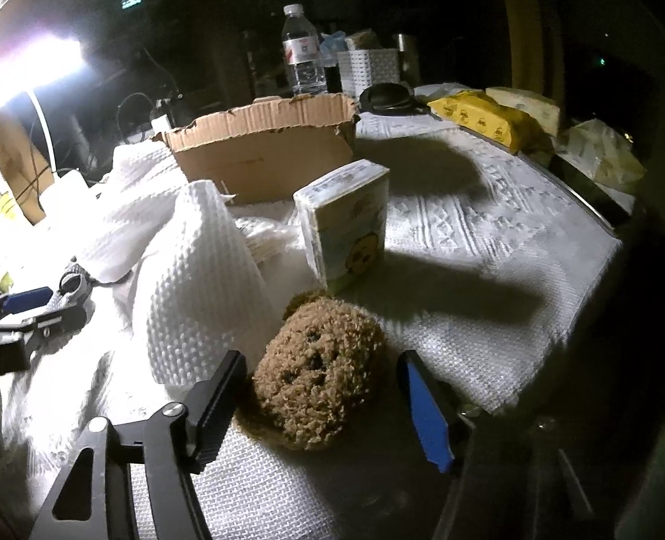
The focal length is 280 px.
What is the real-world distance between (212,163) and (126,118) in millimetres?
364

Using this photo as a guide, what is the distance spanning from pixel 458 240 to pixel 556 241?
0.306 feet

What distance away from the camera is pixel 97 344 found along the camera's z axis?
0.483 ft

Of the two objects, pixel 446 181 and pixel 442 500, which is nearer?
pixel 442 500

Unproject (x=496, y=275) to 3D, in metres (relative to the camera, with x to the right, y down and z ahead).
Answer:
(0.105, 0.003, 0.158)

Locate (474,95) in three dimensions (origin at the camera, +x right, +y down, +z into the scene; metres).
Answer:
(0.203, -0.248, 0.303)

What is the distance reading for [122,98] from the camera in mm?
325

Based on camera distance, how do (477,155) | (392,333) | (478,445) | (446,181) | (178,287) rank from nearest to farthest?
1. (478,445)
2. (178,287)
3. (392,333)
4. (446,181)
5. (477,155)

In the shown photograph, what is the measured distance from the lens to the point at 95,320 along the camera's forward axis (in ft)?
0.538

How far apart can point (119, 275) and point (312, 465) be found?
0.185m

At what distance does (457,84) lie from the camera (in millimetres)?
419

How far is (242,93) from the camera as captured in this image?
0.502m

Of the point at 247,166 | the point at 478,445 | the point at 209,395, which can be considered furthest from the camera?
the point at 247,166

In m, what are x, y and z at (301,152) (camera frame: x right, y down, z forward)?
(-0.023, -0.090, 0.200)

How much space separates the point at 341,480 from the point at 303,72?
0.542 meters

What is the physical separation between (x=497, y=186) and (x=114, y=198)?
13.33 inches

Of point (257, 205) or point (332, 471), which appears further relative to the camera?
point (257, 205)

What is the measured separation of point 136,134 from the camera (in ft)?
1.250

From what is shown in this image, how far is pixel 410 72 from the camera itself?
1.576 ft

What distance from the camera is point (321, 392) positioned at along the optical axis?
0.090m

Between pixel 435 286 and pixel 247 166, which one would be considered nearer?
pixel 435 286

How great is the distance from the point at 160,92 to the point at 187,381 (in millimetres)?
487

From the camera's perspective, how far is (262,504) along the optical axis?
0.278 feet
